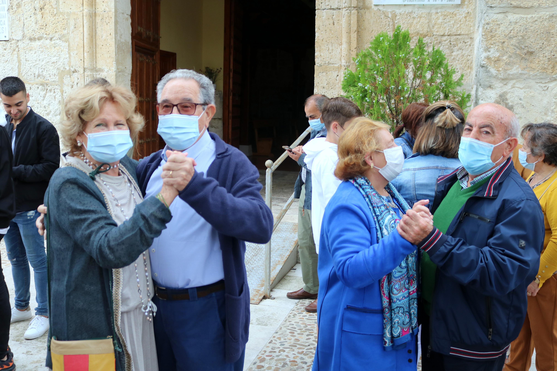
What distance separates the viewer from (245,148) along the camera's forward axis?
500 inches

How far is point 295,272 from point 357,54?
2316mm

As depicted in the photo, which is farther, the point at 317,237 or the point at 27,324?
the point at 27,324

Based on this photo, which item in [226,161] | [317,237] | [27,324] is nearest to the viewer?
[226,161]

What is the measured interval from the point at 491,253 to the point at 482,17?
332 cm

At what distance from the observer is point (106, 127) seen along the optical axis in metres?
1.73

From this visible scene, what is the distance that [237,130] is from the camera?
1061 cm

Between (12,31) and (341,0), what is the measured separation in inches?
168

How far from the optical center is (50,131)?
12.0ft

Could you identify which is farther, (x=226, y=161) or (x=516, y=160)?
(x=516, y=160)

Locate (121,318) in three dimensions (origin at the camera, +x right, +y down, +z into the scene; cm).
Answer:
(-58, 49, 169)

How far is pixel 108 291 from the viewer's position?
1604mm

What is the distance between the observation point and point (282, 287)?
14.7 feet

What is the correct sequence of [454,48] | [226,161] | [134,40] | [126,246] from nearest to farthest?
[126,246] < [226,161] < [454,48] < [134,40]

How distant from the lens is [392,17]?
197 inches

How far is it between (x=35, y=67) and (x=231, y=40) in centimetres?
425

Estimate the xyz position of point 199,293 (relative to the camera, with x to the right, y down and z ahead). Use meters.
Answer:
(-0.30, 0.41, 1.73)

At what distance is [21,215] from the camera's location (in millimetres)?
3561

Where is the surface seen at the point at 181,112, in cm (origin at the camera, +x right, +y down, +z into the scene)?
(-37, -28, 177)

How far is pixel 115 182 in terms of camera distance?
1.76m

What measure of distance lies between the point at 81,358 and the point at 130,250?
45 centimetres

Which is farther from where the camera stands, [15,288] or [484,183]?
[15,288]

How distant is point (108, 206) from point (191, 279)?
0.41 meters
